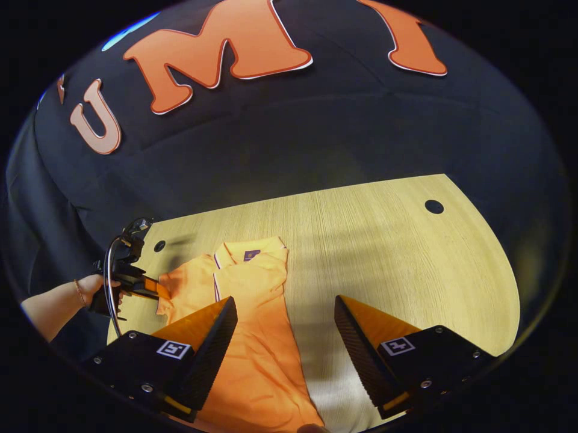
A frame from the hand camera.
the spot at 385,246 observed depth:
0.37m
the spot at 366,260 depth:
0.36m
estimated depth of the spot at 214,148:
0.42m
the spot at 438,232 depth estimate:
0.35m
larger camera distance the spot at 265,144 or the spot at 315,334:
The spot at 265,144
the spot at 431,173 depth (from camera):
0.48m
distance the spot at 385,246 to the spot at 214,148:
0.47m
